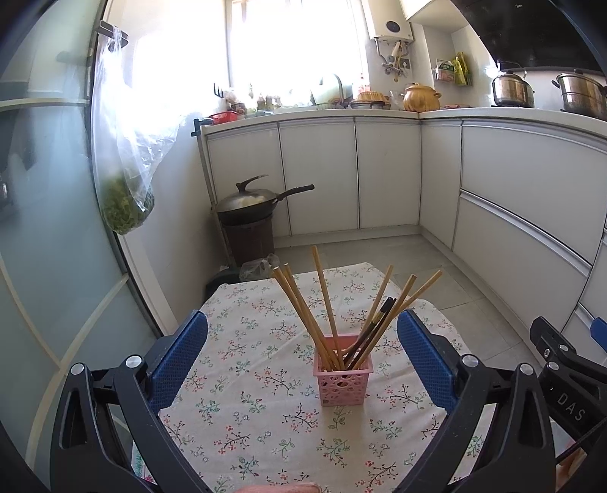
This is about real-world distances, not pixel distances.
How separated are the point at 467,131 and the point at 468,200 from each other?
1.000ft

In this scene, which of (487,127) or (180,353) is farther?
(487,127)

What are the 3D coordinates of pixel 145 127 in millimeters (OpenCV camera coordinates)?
(-258, -198, 281)

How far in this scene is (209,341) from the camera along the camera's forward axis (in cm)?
45.2

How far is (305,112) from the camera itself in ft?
3.45

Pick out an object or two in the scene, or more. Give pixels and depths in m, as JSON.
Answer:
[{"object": "brown stand", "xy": [250, 241], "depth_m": 1.072}, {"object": "little pink perforated plastic basket", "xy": [343, 385], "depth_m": 0.275}, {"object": "floral tablecloth", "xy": [243, 379], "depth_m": 0.363}]

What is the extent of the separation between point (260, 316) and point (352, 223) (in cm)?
97.4

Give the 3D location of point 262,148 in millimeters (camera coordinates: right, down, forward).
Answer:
(-215, -520, 1135)

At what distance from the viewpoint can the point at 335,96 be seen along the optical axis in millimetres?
1345

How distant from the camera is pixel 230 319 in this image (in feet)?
1.68

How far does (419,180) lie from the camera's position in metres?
1.23

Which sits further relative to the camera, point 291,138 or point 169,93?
point 291,138

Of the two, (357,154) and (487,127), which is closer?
(487,127)

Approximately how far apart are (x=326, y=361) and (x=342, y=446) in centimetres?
13.9

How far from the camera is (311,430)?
0.27 m

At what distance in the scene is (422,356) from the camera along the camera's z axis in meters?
0.08

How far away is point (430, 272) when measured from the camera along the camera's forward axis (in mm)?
1033

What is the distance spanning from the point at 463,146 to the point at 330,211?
0.80 meters
